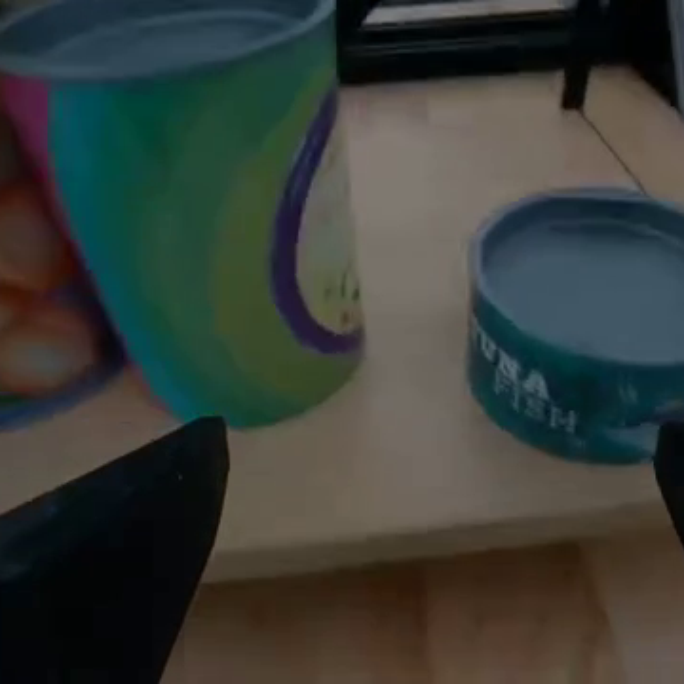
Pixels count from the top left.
**In the left-right direction, how far is the short teal can at (614, 325) from the fingers? Answer in millimetres. A rough figure will do. Write numbers in words.**
Right thirty-six millimetres.

**To get the short teal can at (614, 325) straight ahead of the gripper, up or down in its camera view?**
Up.

**How far is the tall green-purple can at (200, 190) displaced vertically from the end effector's aim, in the end effector frame? Answer in millimetres. A rough figure will do. Write numbers in words.**
Up forty-four millimetres.

**Am I to the right of the tall green-purple can at (200, 190), meaning I should slide left? Return a boolean.**
True

**What forward distance along the approach axis separates the fingertips from the short teal can at (614, 325)? Answer in millimetres. A rough figure will do. Write numbers in words.**
Twenty-nine millimetres.

